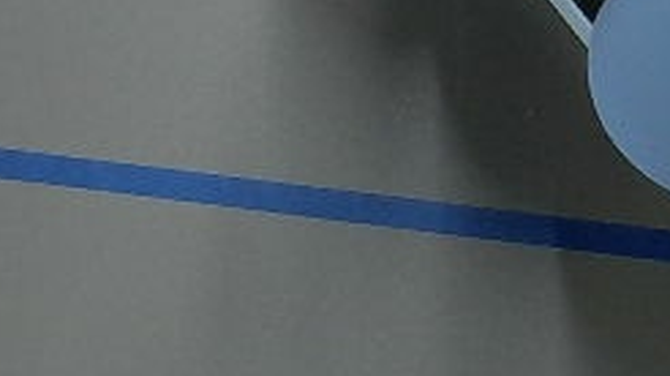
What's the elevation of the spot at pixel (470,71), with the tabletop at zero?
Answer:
Its height is 0.000 m.
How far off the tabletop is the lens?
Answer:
It's 0.395 m up.
